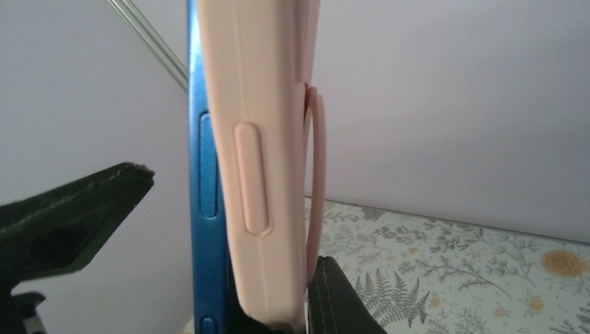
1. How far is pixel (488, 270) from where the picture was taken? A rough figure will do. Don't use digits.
forty-two centimetres
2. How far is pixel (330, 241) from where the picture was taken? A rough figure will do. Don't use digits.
sixty-three centimetres
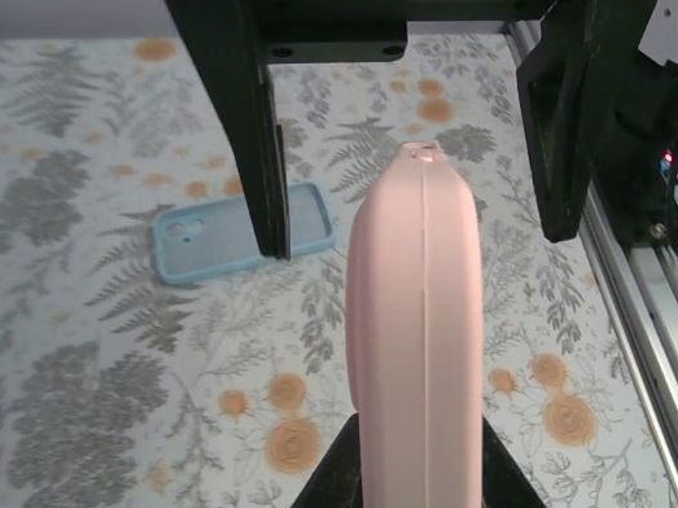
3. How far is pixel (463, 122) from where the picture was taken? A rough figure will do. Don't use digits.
sixty centimetres
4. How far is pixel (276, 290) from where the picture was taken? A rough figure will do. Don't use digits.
forty-eight centimetres
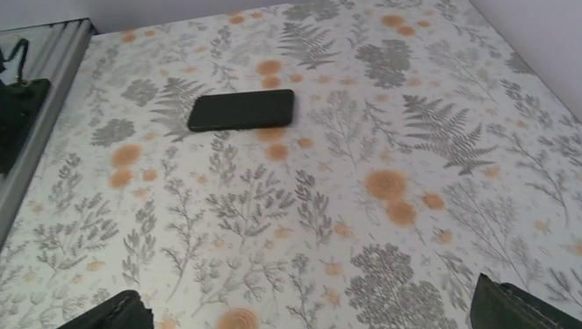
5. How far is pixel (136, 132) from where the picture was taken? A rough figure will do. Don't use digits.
fifty-four centimetres
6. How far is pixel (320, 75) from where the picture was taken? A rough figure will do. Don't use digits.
fifty-seven centimetres
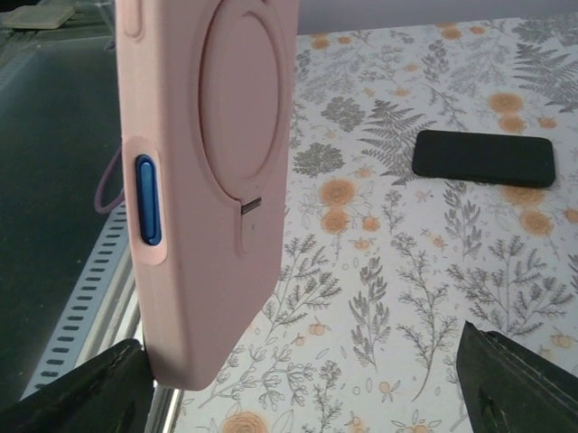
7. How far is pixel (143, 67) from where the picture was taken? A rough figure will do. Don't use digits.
eight centimetres
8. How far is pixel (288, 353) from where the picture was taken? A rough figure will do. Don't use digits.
thirty-four centimetres
